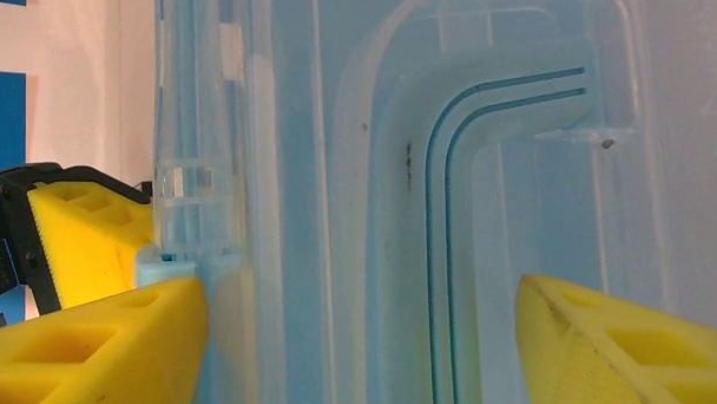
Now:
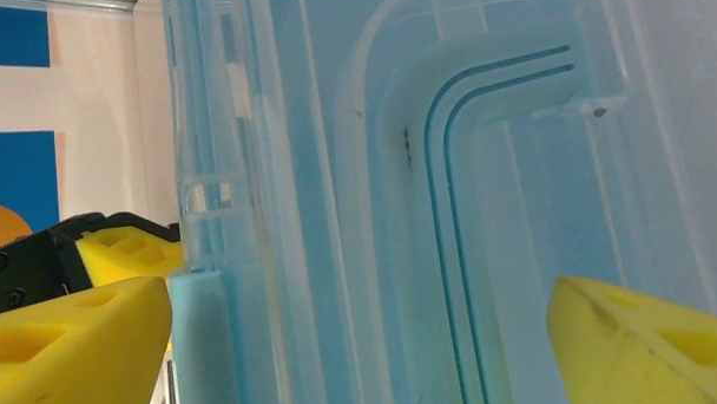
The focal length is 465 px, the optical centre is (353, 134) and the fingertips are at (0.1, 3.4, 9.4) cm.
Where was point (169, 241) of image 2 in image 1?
[137, 203]
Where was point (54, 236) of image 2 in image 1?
[0, 183]
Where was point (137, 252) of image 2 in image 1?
[100, 210]
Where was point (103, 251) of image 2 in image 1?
[59, 205]
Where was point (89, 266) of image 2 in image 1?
[40, 220]
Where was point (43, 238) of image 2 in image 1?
out of view
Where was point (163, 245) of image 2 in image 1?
[130, 206]
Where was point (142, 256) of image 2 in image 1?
[105, 216]
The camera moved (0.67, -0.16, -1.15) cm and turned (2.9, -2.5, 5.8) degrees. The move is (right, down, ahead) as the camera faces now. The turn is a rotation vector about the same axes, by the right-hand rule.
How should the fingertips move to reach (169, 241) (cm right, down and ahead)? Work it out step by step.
Same point in image 1: (137, 203)
Lens distortion: small
Without the rotation = (137, 203) rotated by (-2.9, 2.5, -5.8) degrees = (168, 246)
Disparity in y = 246 - 241 = 5 px, too small to triangulate
Depth ~ 17.8 cm
Right of the camera = (x - centre x) * depth / focal length = (169 - 353) * 17.8 / 465 = -7.0 cm
Down from the camera = (y - centre y) * depth / focal length = (241 - 134) * 17.8 / 465 = 4.1 cm
From the fingertips = (right, down, depth) - fingertips = (-7.0, 4.1, 17.8) - (0.1, 3.4, 9.4) = (-7.1, 0.7, 8.4) cm
If I closed now, would that point be between the fingertips? no
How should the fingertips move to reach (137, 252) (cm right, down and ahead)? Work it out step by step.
Same point in image 1: (100, 210)
Lens distortion: small
Without the rotation = (100, 210) rotated by (-2.9, 2.5, -5.8) degrees = (133, 256)
Disparity in x = 133 - 137 = -4 px, too small to triangulate
Depth ~ 17.1 cm
Right of the camera = (x - centre x) * depth / focal length = (137 - 353) * 17.1 / 465 = -7.9 cm
Down from the camera = (y - centre y) * depth / focal length = (252 - 134) * 17.1 / 465 = 4.3 cm
From the fingertips = (right, down, depth) - fingertips = (-7.9, 4.3, 17.1) - (0.1, 3.4, 9.4) = (-8.0, 0.9, 7.7) cm
If I closed now, would that point be between the fingertips? no
